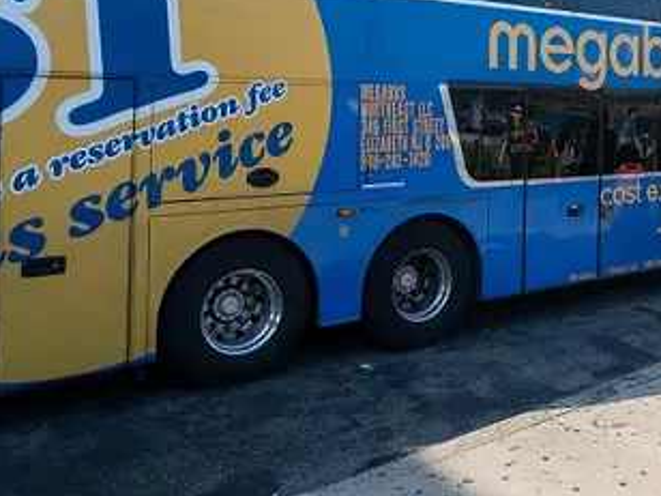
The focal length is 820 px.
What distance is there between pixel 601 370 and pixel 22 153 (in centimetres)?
434

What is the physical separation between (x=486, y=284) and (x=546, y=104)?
1.74 m

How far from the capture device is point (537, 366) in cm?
648

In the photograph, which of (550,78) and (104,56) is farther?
(550,78)

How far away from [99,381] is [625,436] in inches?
157

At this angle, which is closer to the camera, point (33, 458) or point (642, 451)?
point (642, 451)

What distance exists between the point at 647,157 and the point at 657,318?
5.49 feet

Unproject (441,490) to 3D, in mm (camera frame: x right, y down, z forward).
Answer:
(575, 1200, 4185)

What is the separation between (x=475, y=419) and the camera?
5.38 metres

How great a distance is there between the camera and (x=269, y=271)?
20.5 feet

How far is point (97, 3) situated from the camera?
5356 millimetres

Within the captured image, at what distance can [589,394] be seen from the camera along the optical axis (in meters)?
5.48

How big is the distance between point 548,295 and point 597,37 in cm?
304

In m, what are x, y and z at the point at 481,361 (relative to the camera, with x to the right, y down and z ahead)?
(1.26, 0.92, 6.68)

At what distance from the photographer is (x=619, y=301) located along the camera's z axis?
855 cm

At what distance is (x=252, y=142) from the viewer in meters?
5.92

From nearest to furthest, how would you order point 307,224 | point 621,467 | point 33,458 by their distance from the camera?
point 621,467, point 33,458, point 307,224

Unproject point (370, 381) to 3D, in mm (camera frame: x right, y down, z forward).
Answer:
(335, 983, 6311)

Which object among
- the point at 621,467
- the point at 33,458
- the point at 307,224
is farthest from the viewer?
the point at 307,224

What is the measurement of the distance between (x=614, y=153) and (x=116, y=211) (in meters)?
4.77

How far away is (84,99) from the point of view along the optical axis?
5400mm

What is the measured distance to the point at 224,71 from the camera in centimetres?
576
